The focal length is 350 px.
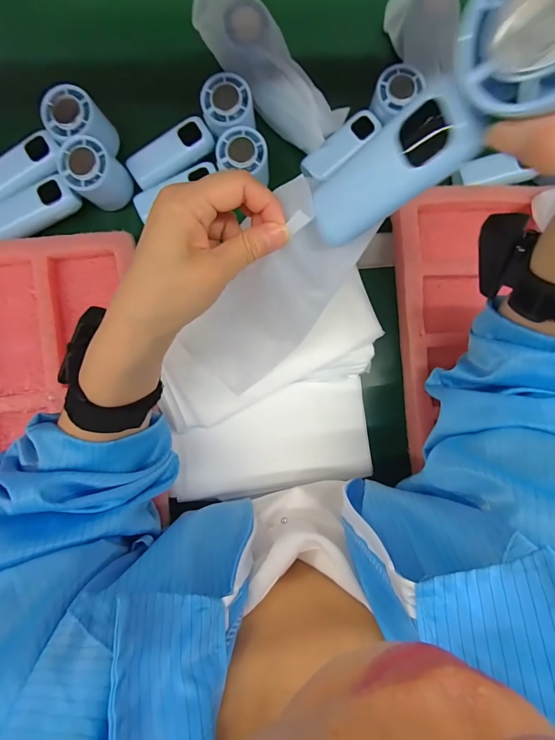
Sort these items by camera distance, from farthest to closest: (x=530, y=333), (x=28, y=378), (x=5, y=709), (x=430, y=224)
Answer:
(x=430, y=224) > (x=28, y=378) > (x=530, y=333) > (x=5, y=709)

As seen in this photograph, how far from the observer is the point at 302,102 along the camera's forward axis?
1.254 feet

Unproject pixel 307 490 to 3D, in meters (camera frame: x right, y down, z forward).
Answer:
(0.028, 0.111, 0.325)

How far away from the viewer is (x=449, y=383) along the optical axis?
0.357m

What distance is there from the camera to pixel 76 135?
0.347 metres

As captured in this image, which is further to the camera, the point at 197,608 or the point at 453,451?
the point at 453,451

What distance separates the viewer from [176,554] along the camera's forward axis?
257 millimetres

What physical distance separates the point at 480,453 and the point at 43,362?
0.419 metres

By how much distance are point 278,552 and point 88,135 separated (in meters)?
0.418

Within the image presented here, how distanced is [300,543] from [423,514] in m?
0.089

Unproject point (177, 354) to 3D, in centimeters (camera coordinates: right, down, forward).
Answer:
(-10.3, -1.6, 36.5)

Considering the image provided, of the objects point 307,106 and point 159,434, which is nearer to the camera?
point 159,434

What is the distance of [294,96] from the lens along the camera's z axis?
0.381m

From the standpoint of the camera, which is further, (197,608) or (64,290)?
(64,290)

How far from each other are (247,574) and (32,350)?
30.9 cm

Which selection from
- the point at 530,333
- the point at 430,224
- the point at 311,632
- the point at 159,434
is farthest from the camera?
the point at 430,224

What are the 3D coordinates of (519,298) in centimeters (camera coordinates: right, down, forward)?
(18.8, -5.6, 27.3)

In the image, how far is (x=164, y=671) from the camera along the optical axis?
0.571ft

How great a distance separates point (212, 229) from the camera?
242mm

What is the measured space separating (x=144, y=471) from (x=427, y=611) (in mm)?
229

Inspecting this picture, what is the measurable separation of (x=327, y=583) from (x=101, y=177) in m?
0.413

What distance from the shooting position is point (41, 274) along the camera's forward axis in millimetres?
357

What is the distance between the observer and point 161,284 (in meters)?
0.205
